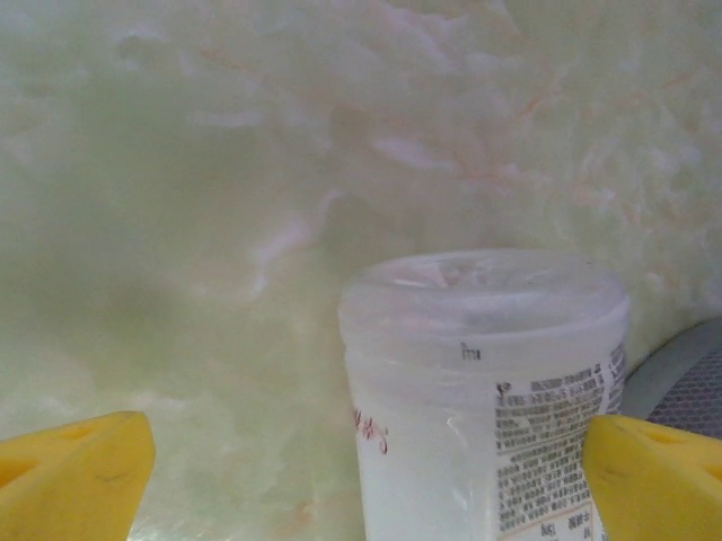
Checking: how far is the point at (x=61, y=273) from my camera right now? approximately 109mm
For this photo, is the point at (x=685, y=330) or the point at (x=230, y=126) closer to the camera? the point at (x=230, y=126)
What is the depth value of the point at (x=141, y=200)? approximately 114mm
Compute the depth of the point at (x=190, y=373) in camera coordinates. approximately 123mm
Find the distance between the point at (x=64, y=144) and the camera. approximately 106mm
